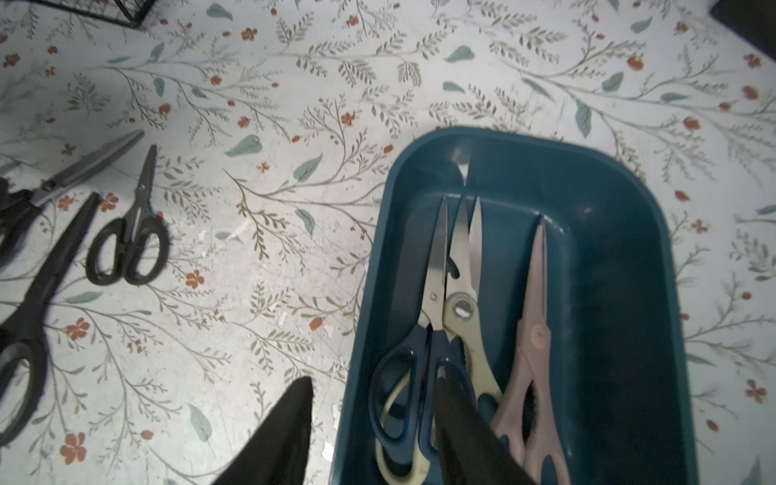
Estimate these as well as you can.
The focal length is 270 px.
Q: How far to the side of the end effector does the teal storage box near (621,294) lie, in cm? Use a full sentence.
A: For the fingers to line up with the teal storage box near (621,294), the hand should shift 15.2 cm right.
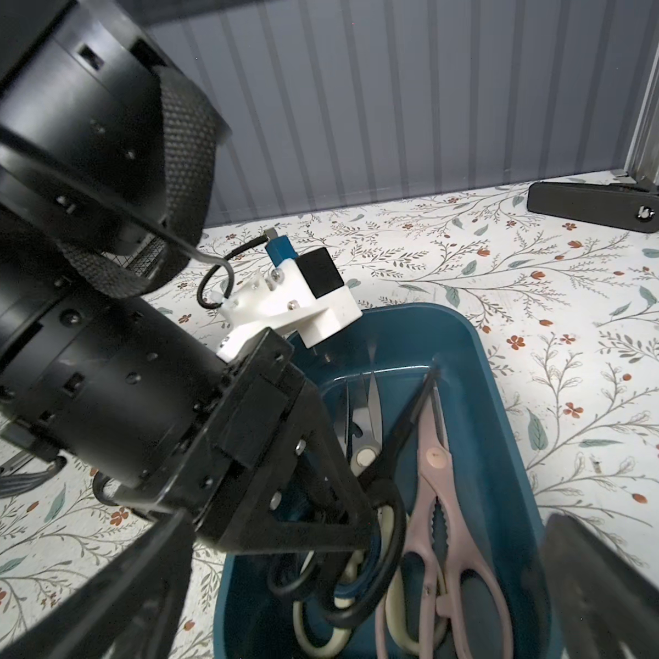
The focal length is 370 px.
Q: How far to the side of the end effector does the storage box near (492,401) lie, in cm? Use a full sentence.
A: For the fingers to line up with the storage box near (492,401), the hand should shift 7.7 cm right.
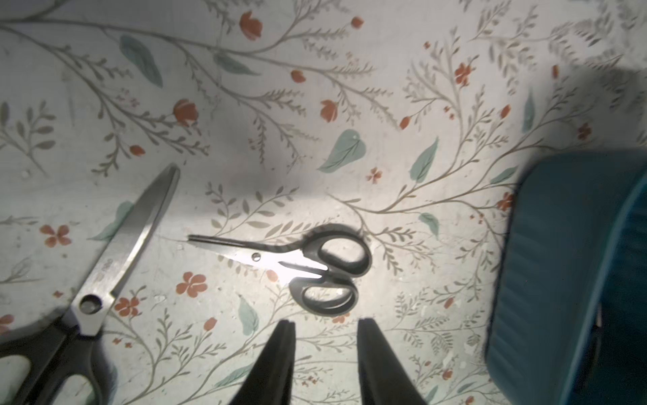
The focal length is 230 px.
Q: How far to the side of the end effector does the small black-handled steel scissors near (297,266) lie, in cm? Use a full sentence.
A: For the fingers to line up with the small black-handled steel scissors near (297,266), the hand should shift 1.7 cm left.
